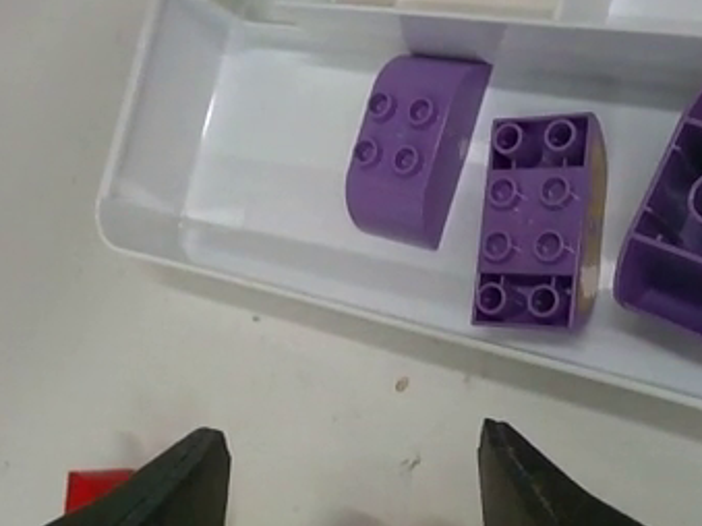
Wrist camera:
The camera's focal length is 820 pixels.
The surface at (30, 102) sits 424 mm from the camera.
The image puts the surface at (524, 421) at a depth of 250 mm.
The z-distance from the camera to the surface at (85, 469) is 356 mm.
The distance from the camera to the surface at (32, 427) comes out to 381 mm.
